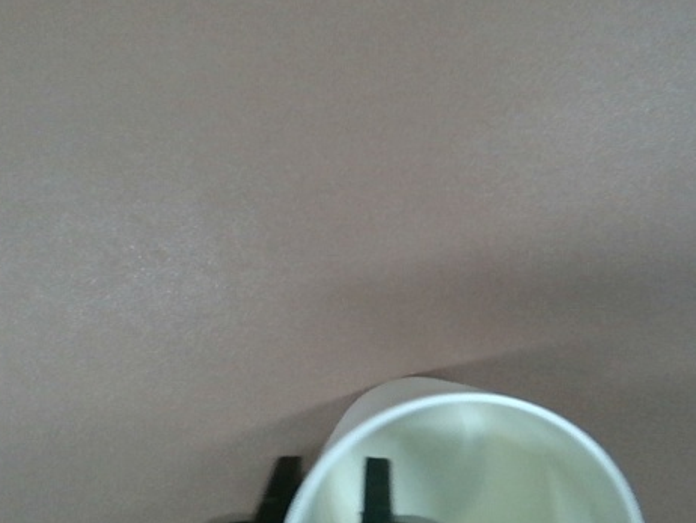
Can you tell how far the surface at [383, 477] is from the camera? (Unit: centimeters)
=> 14.6 centimeters
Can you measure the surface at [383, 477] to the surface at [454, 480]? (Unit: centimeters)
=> 5.1 centimeters
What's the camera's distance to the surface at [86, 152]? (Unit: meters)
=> 0.203 meters
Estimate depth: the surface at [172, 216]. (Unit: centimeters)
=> 20.2 centimeters
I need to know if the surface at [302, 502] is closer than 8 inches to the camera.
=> yes
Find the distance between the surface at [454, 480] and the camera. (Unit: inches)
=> 7.4 inches
